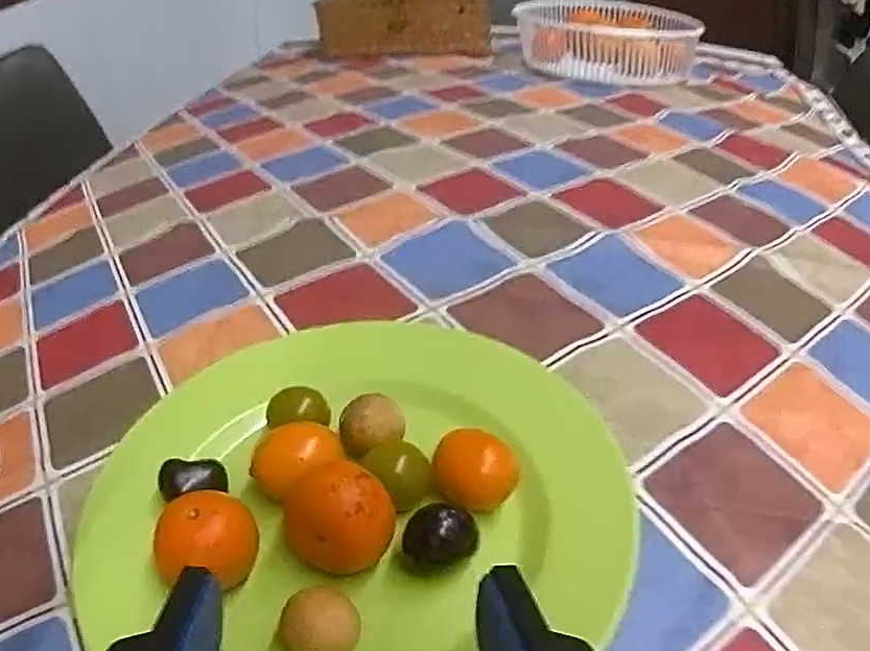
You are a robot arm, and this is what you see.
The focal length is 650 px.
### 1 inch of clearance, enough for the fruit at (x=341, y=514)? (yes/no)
no

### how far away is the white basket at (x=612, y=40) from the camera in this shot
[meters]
0.647 meters

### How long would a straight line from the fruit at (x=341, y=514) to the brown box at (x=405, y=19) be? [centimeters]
84.8 centimeters

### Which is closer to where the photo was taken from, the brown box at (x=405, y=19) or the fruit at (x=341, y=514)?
the fruit

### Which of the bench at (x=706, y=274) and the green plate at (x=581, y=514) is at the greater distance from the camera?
the bench

